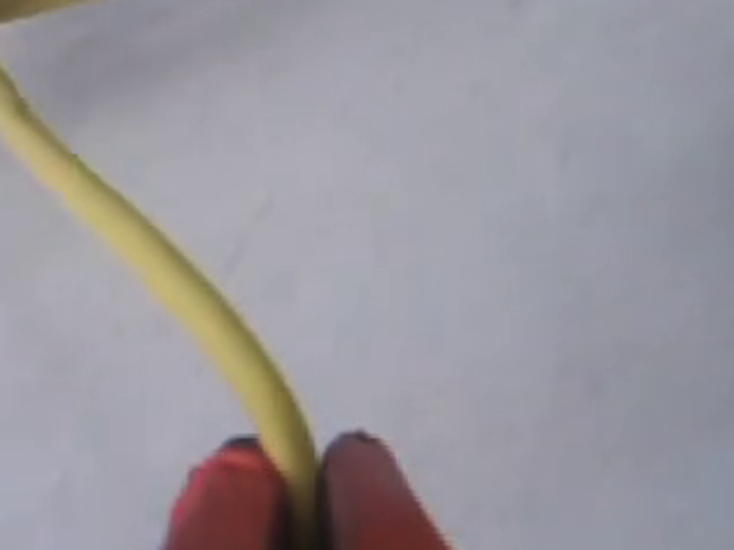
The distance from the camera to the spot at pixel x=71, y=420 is 239 mm.
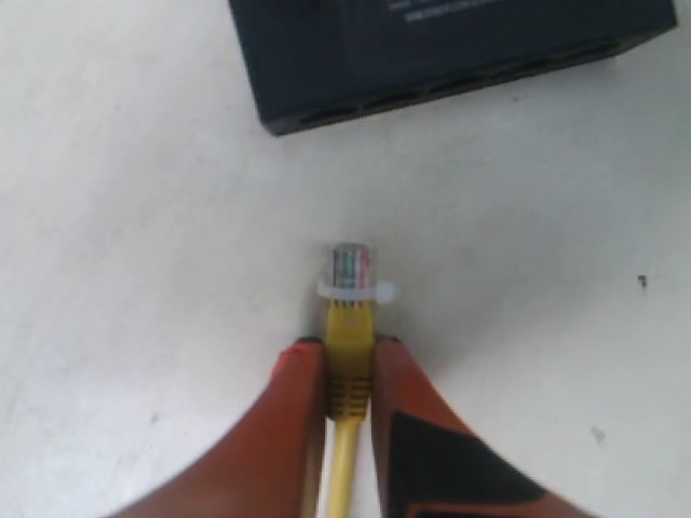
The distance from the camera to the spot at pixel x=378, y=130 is 127 mm.
